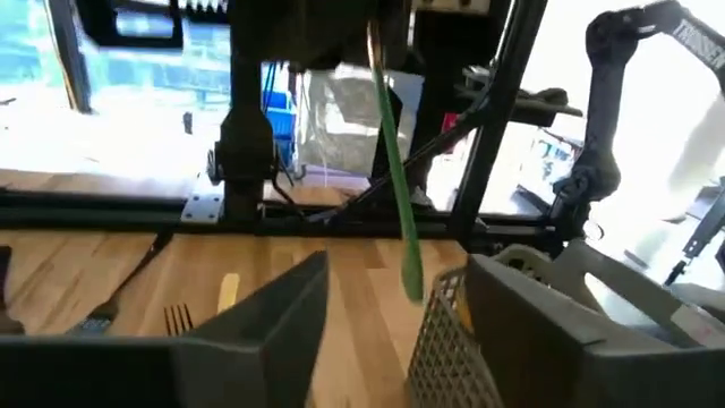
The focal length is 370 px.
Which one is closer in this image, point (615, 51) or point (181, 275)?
point (181, 275)

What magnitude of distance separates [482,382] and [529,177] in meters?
2.966

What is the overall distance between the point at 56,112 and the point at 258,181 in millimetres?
3186

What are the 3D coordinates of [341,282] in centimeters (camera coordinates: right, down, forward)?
(-3.4, 10.4, 51.0)

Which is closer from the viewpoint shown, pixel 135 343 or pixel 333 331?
pixel 135 343

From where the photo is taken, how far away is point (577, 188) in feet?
2.282

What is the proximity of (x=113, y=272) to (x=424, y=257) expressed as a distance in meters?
0.433

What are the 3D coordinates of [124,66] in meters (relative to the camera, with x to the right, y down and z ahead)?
(-1.837, -1.073, 2.755)

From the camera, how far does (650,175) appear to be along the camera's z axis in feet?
7.508

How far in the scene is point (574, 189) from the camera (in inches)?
27.56

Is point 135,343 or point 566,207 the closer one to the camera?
point 135,343

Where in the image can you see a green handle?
[399, 194]

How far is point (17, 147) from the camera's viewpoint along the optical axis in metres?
2.211

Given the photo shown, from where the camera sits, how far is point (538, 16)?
1.607 feet

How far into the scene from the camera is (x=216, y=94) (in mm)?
2973

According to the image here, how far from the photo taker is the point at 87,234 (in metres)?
0.503

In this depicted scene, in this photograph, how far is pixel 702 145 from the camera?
215.0 centimetres

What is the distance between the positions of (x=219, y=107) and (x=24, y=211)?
9.053 feet
